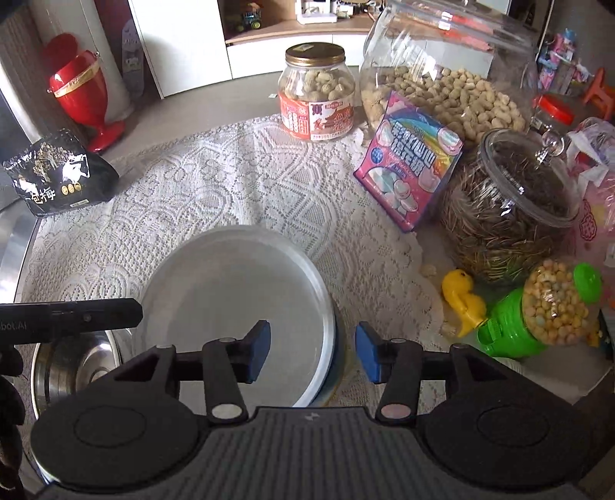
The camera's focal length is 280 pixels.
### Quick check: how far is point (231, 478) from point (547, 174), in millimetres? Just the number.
316

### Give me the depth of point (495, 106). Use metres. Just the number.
0.346

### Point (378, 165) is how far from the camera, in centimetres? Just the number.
35.5

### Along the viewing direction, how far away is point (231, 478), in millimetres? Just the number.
37

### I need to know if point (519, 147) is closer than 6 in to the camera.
No.

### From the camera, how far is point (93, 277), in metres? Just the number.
0.329

